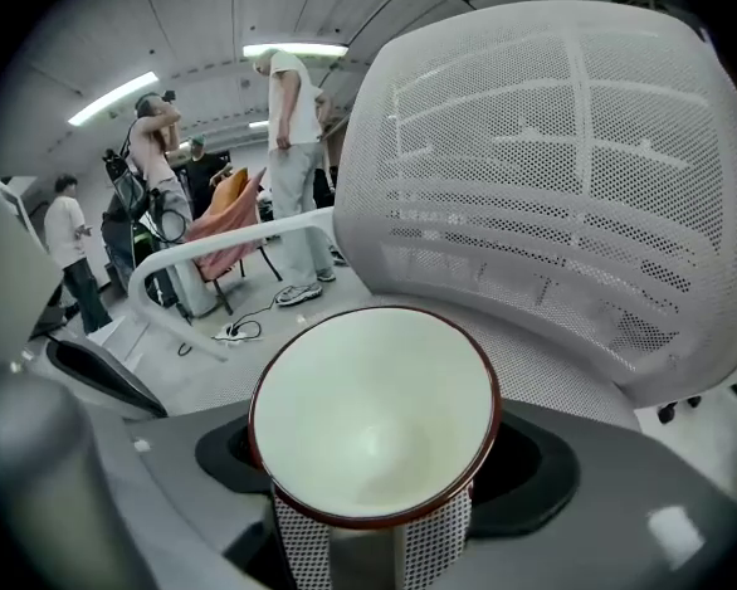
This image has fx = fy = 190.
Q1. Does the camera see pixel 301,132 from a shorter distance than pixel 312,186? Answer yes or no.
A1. Yes

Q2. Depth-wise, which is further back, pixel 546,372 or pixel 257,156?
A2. Pixel 257,156

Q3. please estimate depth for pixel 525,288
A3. About 16.0 centimeters

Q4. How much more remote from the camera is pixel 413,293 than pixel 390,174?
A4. About 7.9 centimeters

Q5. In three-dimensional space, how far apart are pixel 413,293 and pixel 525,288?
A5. About 14.9 centimeters

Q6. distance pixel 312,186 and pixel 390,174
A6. About 104.1 centimeters

